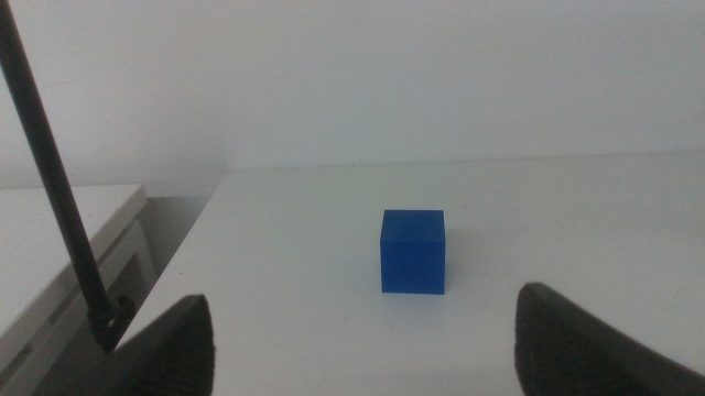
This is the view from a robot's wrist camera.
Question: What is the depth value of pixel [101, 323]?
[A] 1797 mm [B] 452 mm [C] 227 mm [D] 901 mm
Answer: B

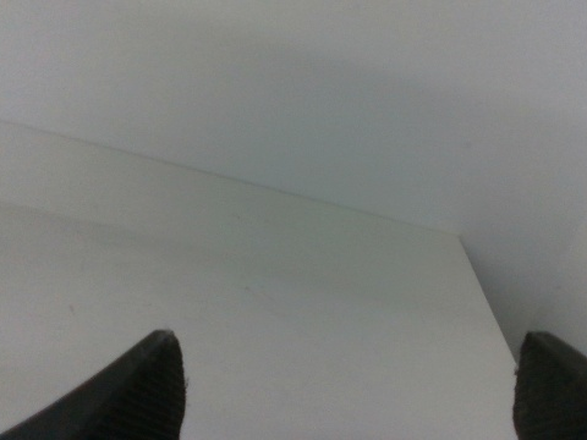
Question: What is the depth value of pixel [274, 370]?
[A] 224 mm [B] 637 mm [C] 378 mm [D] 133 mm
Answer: C

